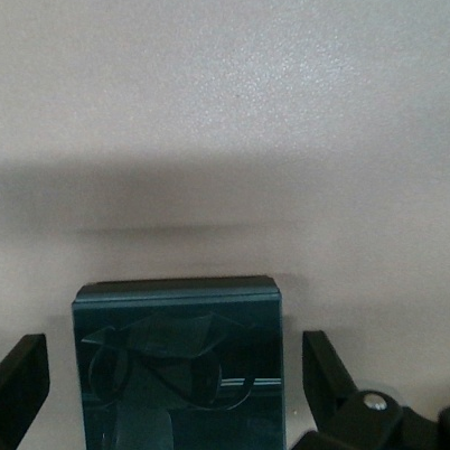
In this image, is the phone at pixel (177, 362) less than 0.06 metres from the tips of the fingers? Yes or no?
Yes.
